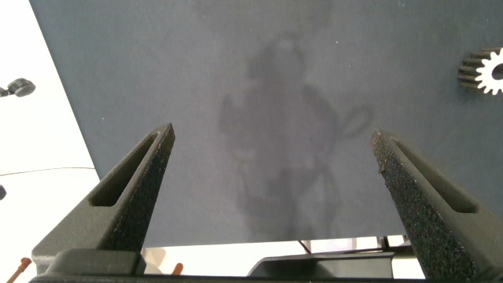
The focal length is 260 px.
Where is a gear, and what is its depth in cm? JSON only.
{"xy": [481, 70], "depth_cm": 24.5}
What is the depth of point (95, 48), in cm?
28.9
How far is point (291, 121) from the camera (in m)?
0.300
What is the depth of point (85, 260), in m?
0.059
